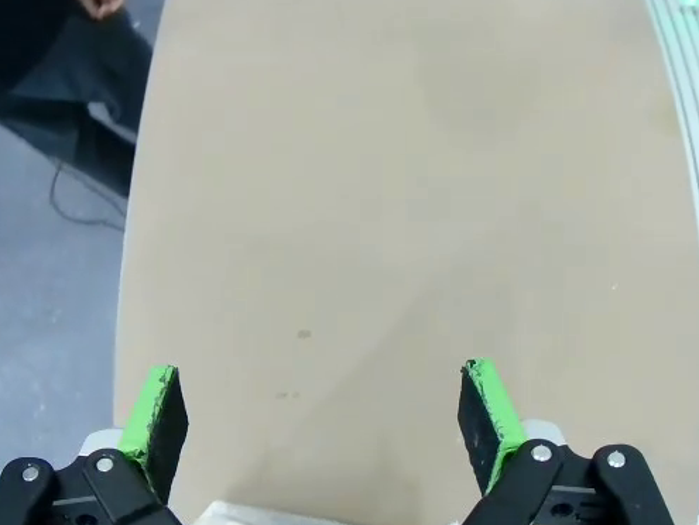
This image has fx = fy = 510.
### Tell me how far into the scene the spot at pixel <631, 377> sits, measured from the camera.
16.9 inches

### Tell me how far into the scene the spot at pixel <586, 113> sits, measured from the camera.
18.8 inches

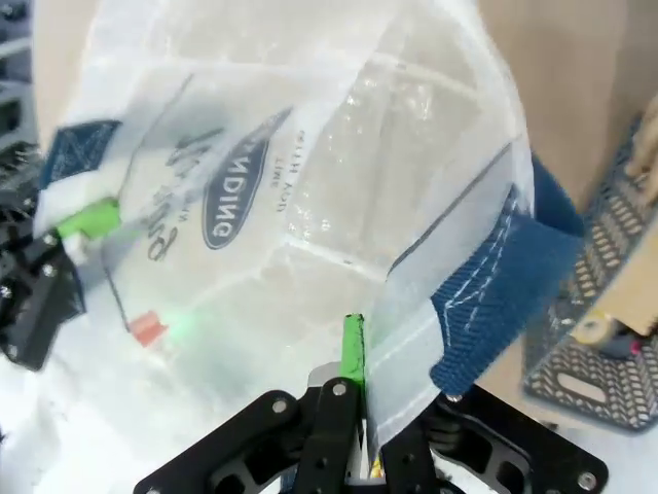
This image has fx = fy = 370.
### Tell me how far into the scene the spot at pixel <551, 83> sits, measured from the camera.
9.2 inches

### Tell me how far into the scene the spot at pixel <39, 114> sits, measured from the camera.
19.3 inches

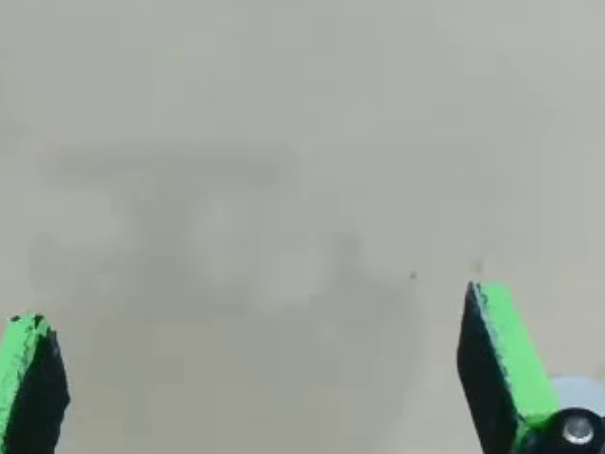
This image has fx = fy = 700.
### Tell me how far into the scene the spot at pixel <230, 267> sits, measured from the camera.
10.2 inches

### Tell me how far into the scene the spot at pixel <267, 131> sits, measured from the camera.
10.3 inches

